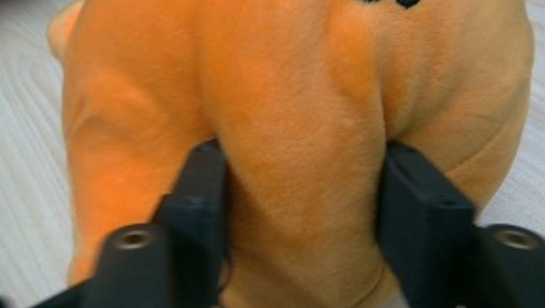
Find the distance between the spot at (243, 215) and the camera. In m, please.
approximately 0.085 m
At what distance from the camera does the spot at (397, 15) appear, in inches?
approximately 3.1 in
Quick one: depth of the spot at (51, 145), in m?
approximately 0.213 m
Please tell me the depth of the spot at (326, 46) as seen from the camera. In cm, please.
approximately 7.7 cm
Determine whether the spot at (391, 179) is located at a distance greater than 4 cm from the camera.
yep
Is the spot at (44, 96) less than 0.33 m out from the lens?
yep
